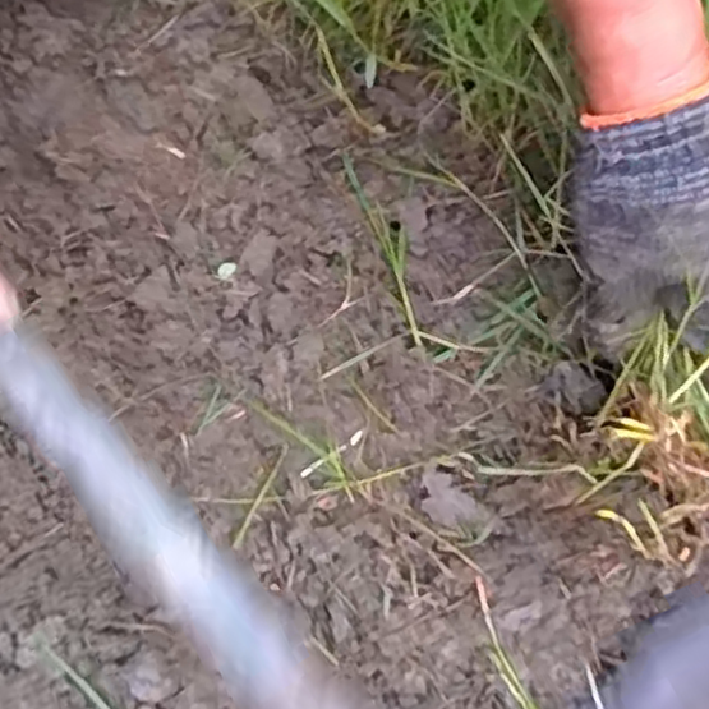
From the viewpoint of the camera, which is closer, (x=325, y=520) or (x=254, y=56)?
(x=325, y=520)

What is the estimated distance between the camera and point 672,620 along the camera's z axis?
0.382m

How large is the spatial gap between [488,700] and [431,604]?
4.3cm

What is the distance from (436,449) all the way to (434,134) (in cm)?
16.5

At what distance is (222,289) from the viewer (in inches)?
17.68

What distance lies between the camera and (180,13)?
1.551ft

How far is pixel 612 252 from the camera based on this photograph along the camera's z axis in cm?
33.5

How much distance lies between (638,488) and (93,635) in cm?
22.4

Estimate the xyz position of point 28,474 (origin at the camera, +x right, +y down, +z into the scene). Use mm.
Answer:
(-152, 55, 418)

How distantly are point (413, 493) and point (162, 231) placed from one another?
181 millimetres

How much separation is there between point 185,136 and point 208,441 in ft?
0.540

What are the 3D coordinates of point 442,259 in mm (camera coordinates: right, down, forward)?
(44, -49, 459)

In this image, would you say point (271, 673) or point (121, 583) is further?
point (121, 583)

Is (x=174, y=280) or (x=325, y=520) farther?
(x=174, y=280)

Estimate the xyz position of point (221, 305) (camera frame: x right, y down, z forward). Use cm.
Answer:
(-6.7, -2.5, 44.9)

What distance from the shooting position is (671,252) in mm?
321

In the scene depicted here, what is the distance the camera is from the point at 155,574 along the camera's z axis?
31.6 cm

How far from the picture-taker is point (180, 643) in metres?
0.379

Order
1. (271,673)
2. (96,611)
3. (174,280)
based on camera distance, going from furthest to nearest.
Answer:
(174,280) > (96,611) > (271,673)

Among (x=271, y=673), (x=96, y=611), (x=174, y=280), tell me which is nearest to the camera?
(x=271, y=673)

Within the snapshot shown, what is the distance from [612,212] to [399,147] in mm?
165

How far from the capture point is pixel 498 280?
17.60 inches

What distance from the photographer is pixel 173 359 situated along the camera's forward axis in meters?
0.438
